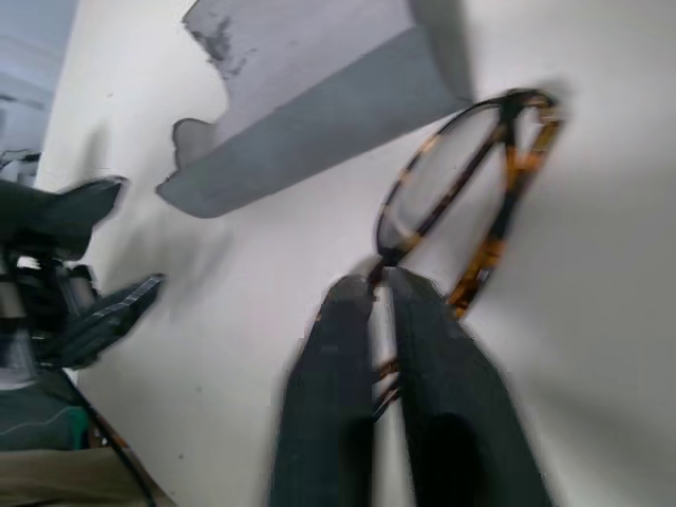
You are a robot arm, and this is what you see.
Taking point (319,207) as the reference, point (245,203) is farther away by four centimetres.
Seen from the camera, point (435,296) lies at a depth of eight centimetres.
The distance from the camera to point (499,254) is twelve centimetres.
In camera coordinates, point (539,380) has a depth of eleven centimetres.
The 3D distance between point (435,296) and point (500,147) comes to seven centimetres.
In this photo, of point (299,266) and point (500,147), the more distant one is point (299,266).
